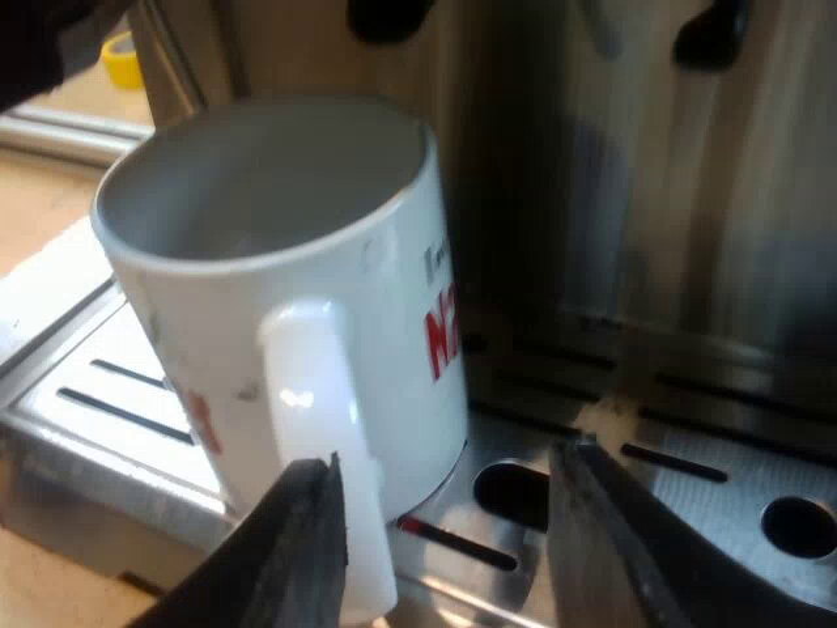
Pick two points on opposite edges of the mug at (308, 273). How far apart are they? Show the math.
Physical size ≈ 12.0 cm
Edges: (226, 109), (422, 499)
Size in pixels = √((422 − 226)² + (499 − 109)²) = 436 px
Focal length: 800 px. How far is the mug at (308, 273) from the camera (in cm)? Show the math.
Distance = focal length × physical size ÷ size in pixels = 800 × 12.0 ÷ 436 = 22.0 cm
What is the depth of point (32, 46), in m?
0.177
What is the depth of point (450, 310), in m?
0.211
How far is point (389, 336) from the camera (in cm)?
18.7
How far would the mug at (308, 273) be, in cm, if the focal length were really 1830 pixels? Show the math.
Distance = focal length × physical size ÷ size in pixels = 1830 × 12.0 ÷ 436 = 50.4 cm
